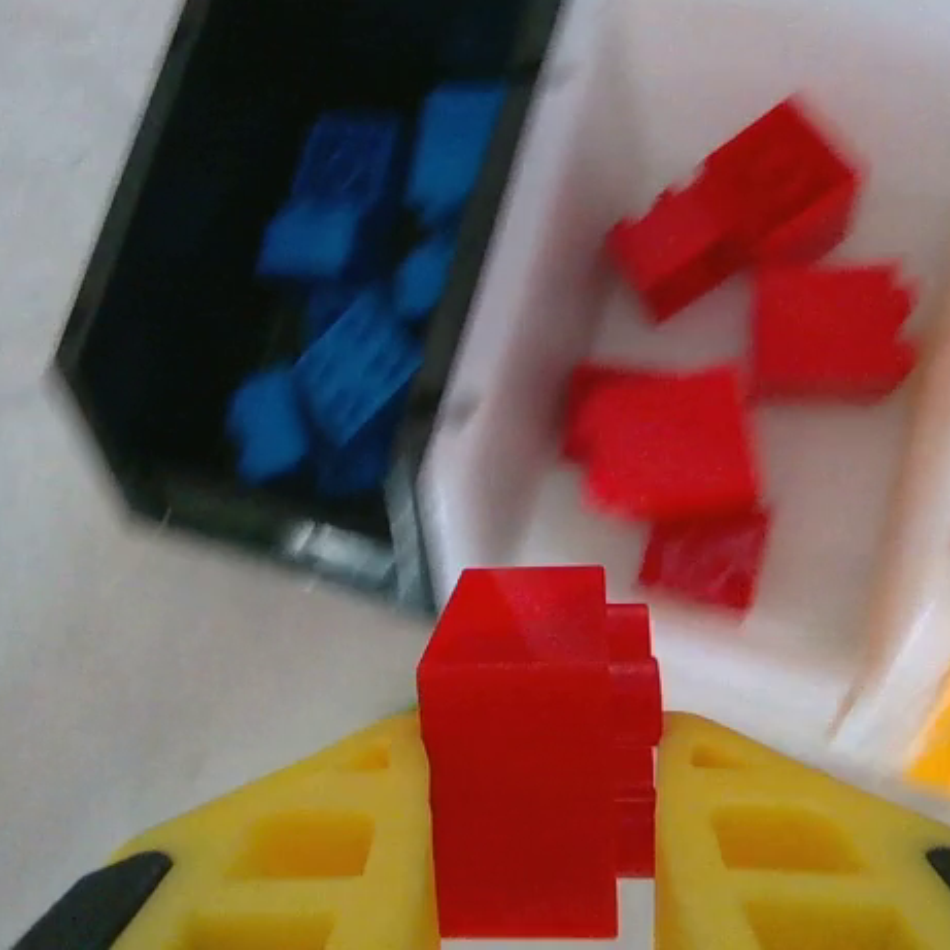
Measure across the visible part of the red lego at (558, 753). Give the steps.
Physical size ≈ 2.3 cm
Edges: (427, 753), (654, 753)
Size in pixels = 654 − 427 = 227 px
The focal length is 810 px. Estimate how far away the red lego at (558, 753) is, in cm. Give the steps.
Depth = focal length × physical size ÷ size in pixels = 810 × 2.3 ÷ 227 = 8.2 cm
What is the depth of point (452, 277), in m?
0.199
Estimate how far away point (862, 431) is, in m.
0.240
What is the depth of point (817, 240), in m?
0.235
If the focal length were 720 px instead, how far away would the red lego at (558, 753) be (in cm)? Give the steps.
Depth = focal length × physical size ÷ size in pixels = 720 × 2.3 ÷ 227 = 7.3 cm
